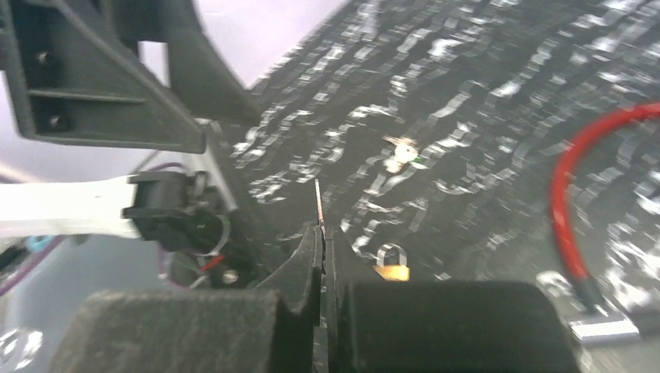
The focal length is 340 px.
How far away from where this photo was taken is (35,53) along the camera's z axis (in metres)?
0.15

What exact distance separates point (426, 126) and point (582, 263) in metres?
0.23

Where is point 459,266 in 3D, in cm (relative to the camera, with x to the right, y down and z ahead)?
(13.2, 7.8, 34.4)

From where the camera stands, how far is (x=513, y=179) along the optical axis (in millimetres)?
359

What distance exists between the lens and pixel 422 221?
383 millimetres

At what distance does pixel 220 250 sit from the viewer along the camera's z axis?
0.49 metres

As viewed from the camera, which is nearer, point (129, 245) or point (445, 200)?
point (445, 200)

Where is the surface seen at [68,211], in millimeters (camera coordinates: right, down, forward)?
(-292, 24, 372)

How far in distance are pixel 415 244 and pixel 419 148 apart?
0.416 feet

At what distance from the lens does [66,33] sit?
15.6 centimetres

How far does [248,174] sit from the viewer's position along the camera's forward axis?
21.60 inches

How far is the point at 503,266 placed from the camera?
1.069 feet

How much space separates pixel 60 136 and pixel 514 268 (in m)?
0.36

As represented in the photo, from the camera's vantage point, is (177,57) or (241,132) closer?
(177,57)

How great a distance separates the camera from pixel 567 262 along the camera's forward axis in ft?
0.97

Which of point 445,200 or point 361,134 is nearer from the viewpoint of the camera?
point 445,200

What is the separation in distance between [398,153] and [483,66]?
0.16m
